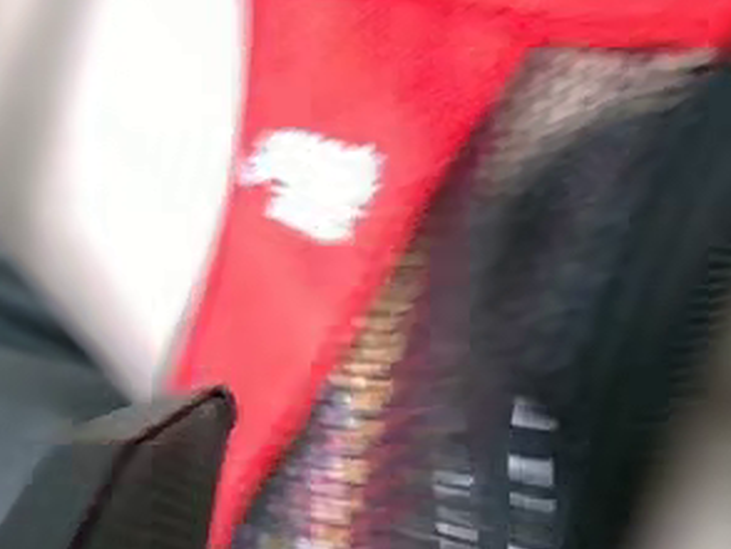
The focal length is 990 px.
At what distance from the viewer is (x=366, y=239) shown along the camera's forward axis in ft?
0.503

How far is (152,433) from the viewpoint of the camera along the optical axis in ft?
0.270

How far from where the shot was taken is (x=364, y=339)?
0.150 m

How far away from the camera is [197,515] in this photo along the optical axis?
0.302 ft

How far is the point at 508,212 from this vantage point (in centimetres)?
12.7

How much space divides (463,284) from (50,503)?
71 mm

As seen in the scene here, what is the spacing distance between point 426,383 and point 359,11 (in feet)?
0.217

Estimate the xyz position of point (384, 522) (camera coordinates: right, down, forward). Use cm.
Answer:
(0.3, 3.6, 14.1)

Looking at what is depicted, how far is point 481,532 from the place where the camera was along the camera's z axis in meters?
0.125

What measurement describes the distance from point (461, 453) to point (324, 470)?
0.111 feet

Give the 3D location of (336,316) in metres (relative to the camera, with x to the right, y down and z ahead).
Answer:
(-0.004, 0.007, 0.157)

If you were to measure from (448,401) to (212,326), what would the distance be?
0.074 meters

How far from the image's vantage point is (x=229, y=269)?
7.47 inches

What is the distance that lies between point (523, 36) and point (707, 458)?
0.061 metres

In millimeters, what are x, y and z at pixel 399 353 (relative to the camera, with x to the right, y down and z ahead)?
(5, 12, 143)

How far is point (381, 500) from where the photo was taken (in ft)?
0.467

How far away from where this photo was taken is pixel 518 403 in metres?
0.120

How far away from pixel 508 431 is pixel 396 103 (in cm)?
5.7
